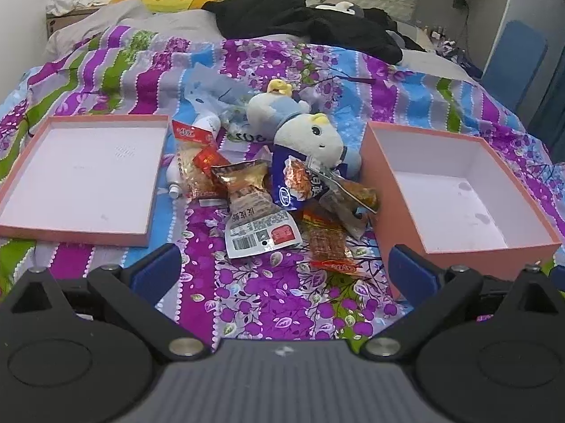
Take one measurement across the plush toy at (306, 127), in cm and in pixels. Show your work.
Physical size ≈ 25.1 cm
Endpoints: (253, 97), (360, 158)
Size in pixels = √((360 - 253)² + (158 - 97)²) = 123 px
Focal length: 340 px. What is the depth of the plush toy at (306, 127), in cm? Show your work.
Depth = focal length × physical size / size in pixels = 340 × 25.1 / 123 = 69.4 cm
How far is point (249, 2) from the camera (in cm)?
108.9
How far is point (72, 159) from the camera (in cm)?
59.0
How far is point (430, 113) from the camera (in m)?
0.92
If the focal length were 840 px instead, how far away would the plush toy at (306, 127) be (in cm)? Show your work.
Depth = focal length × physical size / size in pixels = 840 × 25.1 / 123 = 171.4 cm
